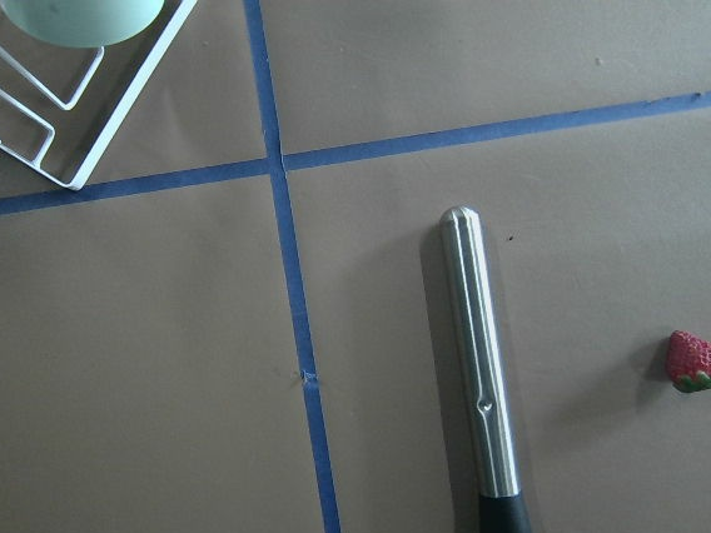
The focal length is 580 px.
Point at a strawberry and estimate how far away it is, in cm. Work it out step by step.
Pixel: (690, 350)
Endpoints: (688, 333), (688, 392)
Span in pixels = 392 - 333 = 59 px
Physical span ~ 3.6 cm
Depth = focal length * physical span / span in pixels = 580 * 3.6 / 59 = 35.4 cm
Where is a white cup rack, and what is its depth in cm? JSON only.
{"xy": [55, 100], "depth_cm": 32.9}
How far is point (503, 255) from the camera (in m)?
0.36
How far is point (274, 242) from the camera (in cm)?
35.8
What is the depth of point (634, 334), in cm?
36.1
